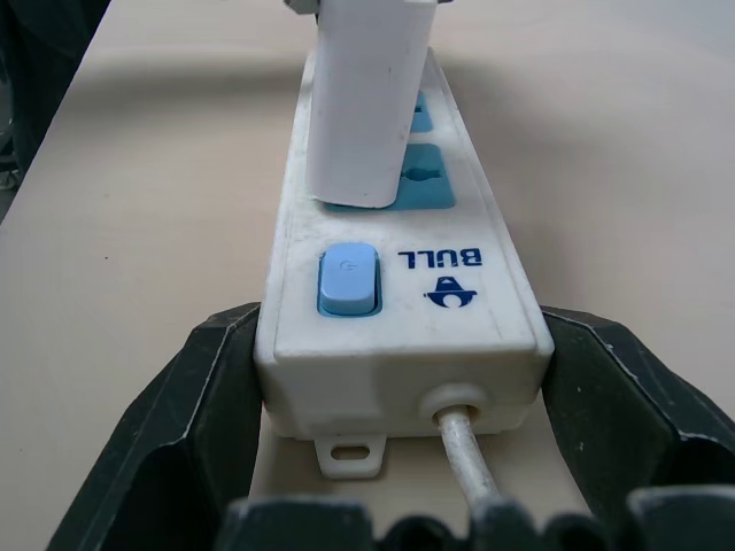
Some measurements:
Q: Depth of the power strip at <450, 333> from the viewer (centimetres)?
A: 8.1 centimetres.
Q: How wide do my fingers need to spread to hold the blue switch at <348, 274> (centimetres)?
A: 1.1 centimetres.
